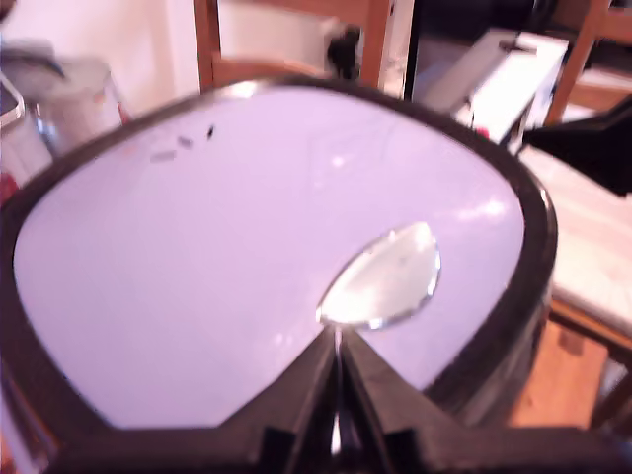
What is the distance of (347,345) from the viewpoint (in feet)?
0.380

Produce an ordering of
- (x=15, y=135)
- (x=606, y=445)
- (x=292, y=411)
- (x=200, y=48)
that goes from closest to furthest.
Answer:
(x=606, y=445), (x=292, y=411), (x=15, y=135), (x=200, y=48)

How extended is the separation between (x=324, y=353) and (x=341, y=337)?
12 mm

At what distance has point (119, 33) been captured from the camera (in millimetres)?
717

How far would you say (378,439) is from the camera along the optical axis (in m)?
0.078

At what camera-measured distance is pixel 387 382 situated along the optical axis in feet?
0.311

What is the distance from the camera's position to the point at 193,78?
865 millimetres

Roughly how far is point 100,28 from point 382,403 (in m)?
0.777

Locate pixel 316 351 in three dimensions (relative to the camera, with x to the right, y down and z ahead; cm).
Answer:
(-0.1, 2.9, 11.2)

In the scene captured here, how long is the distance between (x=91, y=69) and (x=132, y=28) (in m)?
0.323

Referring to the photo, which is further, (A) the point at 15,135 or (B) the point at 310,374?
(A) the point at 15,135

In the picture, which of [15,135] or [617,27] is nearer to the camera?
[15,135]

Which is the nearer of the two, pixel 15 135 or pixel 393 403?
pixel 393 403

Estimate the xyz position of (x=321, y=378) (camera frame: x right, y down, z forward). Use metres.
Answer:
(0.000, 0.032, 0.098)

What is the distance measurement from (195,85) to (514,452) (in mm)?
920

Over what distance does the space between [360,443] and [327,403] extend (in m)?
0.012

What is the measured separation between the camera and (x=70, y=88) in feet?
1.488

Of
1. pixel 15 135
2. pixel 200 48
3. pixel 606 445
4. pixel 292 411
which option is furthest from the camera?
pixel 200 48

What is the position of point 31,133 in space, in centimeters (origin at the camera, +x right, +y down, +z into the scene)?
(-28.0, -9.9, 43.6)

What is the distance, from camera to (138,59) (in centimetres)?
76.1

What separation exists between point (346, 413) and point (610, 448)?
0.235 ft

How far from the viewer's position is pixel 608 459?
51 millimetres

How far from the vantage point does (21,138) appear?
42.9cm
